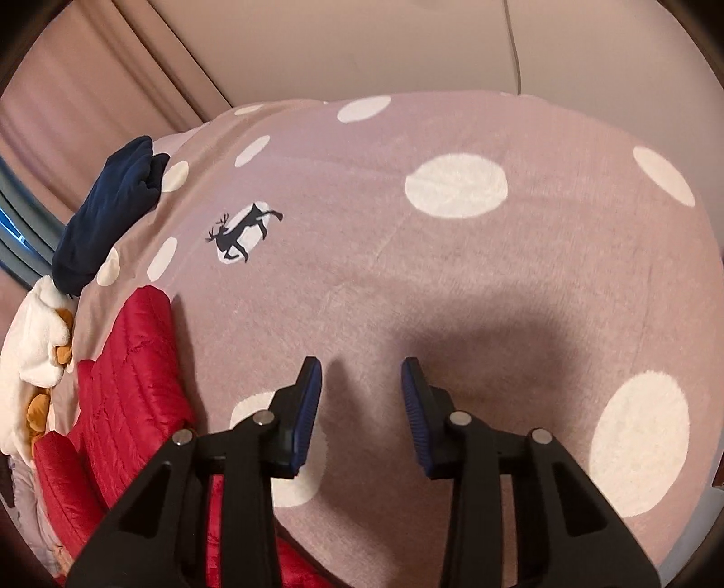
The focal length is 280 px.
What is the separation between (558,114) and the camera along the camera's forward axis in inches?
6.45

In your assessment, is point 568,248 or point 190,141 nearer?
point 568,248

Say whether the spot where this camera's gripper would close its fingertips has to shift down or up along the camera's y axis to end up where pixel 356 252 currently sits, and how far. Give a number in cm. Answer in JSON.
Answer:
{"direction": "up", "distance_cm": 6.2}

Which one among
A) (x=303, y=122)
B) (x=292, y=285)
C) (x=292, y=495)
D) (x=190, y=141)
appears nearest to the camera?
(x=292, y=495)

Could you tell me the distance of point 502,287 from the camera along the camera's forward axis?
0.402ft

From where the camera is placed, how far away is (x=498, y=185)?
15.1 cm

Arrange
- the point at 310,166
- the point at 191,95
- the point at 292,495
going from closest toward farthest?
the point at 292,495
the point at 310,166
the point at 191,95

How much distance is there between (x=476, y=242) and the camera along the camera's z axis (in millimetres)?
140

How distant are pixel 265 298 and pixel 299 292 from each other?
28 millimetres

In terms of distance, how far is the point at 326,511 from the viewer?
0.333 ft

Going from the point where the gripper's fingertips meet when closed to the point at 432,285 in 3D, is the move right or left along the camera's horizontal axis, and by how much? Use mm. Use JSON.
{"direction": "right", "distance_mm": 34}

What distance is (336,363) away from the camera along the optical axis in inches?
5.43

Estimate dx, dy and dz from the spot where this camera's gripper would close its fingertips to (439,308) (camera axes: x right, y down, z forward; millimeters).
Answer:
(36, -30, 2)

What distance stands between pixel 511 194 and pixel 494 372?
10.8cm

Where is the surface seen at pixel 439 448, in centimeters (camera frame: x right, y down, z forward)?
(2.0, 4.1, 6.5)

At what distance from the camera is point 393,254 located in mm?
156

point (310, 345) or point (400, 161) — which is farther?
point (400, 161)

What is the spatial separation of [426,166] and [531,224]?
0.290 feet

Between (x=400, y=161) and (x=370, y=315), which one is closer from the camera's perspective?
(x=370, y=315)

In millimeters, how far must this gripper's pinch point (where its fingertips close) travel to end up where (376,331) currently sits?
21

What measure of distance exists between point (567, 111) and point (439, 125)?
0.134 m

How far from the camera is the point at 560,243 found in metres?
0.119

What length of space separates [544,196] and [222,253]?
25.9cm

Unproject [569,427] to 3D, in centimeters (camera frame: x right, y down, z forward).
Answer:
(8.5, 5.5, 8.2)

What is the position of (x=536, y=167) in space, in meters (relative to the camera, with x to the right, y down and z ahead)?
(0.117, -0.087, 0.147)

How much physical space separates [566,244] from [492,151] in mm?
94

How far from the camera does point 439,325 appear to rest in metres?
0.127
